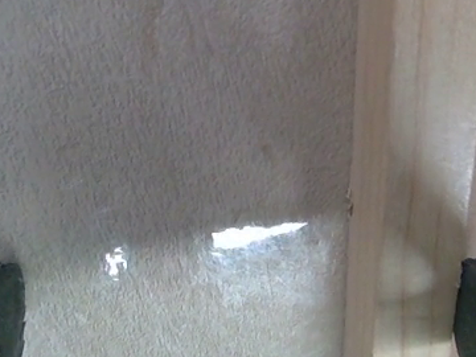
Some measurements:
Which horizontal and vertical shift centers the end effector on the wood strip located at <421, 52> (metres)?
0.027 m to the right; 0.046 m up
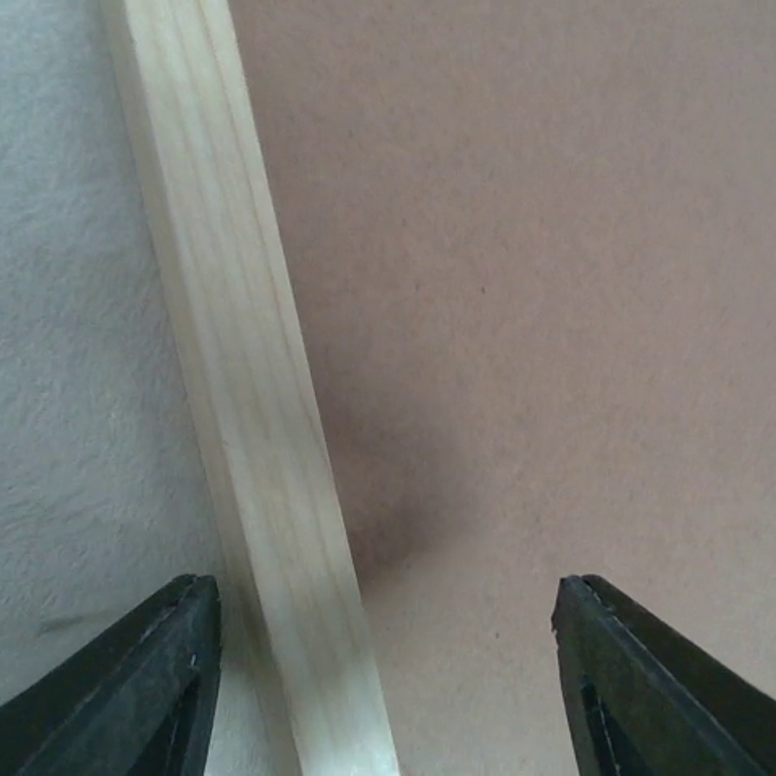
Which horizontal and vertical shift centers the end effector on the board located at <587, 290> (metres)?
0.046 m to the right; 0.030 m up
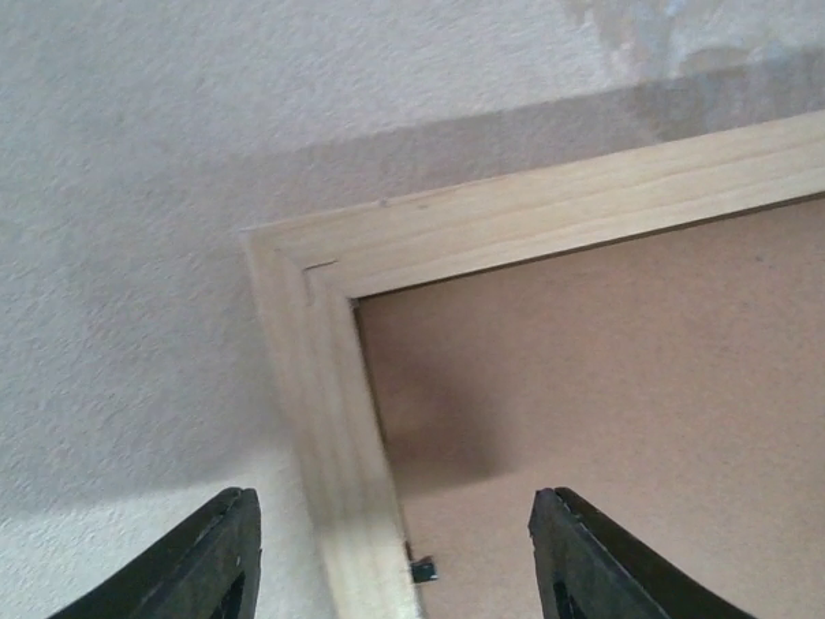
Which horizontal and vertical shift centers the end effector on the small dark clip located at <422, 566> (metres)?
0.006 m to the right; 0.021 m down
